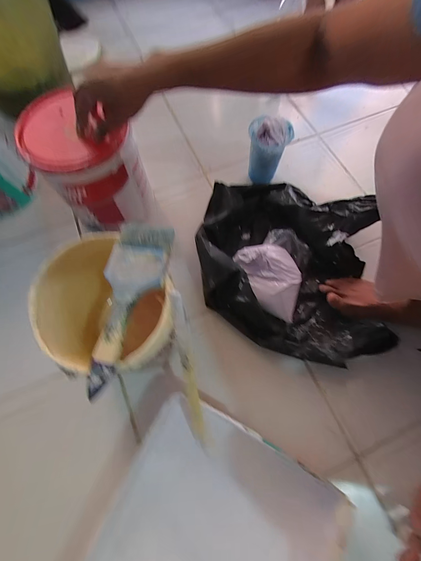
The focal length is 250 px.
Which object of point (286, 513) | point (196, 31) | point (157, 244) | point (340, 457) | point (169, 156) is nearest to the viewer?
point (157, 244)

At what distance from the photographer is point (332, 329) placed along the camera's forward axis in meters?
0.472

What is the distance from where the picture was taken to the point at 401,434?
1.362 ft

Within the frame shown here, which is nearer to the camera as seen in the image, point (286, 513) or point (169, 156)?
point (286, 513)

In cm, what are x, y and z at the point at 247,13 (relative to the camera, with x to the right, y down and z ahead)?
(13.7, -97.6, 92.0)

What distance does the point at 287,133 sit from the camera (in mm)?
505

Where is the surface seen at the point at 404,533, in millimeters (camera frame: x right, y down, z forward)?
(285, 373, 371)

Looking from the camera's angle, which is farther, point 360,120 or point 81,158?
point 360,120

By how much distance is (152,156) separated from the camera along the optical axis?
2.026 ft

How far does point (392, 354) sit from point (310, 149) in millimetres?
513

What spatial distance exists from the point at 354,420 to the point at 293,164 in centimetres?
56.6

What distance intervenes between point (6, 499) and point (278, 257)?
0.599 meters

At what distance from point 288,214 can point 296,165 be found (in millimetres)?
200

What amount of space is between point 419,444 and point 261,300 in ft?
1.106

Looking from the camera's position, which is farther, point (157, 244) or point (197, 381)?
point (197, 381)

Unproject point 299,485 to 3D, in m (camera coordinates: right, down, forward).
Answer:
(0.129, 0.300, 0.367)

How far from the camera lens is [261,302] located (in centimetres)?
48.3

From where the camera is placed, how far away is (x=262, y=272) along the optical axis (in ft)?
1.579

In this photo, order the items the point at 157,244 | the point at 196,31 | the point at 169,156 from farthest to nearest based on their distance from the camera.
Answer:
the point at 196,31
the point at 169,156
the point at 157,244

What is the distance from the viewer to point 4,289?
22.53 inches

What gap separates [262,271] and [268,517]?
37.7 cm

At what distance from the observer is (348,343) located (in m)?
0.444

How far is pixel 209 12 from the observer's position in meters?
0.891
